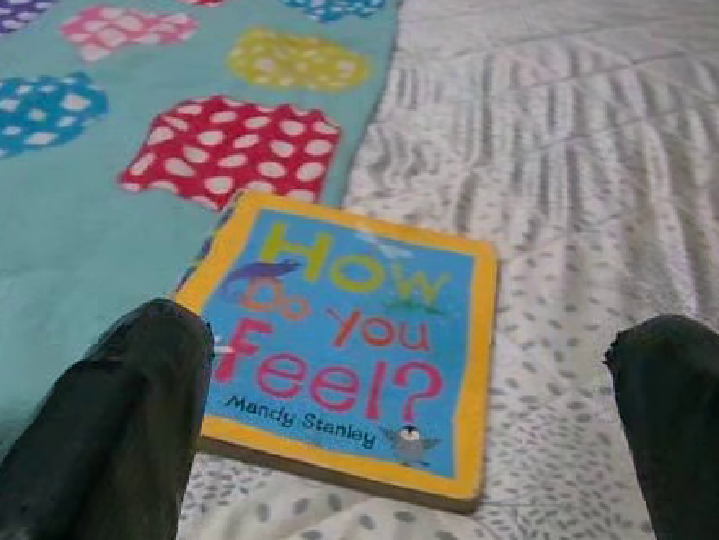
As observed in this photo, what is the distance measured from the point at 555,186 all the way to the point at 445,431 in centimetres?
25.4

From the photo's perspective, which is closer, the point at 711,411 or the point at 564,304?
the point at 711,411

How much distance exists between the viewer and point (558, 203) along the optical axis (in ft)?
1.558

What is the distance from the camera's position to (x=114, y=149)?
46.8 cm

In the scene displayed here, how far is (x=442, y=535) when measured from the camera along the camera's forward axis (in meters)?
0.267

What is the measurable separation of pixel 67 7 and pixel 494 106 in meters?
0.431

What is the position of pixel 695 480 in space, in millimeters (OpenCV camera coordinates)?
(40, 25, 77)

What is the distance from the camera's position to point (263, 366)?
1.050 ft

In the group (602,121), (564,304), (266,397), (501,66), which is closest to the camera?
(266,397)

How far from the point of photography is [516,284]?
0.399 m

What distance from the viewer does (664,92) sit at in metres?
0.647

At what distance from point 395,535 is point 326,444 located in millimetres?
49

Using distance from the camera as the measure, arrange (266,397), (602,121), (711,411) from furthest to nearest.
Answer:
(602,121)
(266,397)
(711,411)

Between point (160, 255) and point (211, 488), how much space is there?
157mm

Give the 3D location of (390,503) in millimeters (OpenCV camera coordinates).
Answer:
(13, 100, 277)

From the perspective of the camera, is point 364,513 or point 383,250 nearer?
point 364,513

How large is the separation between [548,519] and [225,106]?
396mm

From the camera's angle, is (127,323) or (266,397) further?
(266,397)

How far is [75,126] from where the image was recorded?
1.595 feet

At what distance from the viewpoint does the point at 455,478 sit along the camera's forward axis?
28.2cm

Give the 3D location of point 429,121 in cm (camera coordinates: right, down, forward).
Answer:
(5.8, -12.2, 56.0)

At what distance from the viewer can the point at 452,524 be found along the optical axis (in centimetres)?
27.1

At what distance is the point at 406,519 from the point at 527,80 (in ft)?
1.602
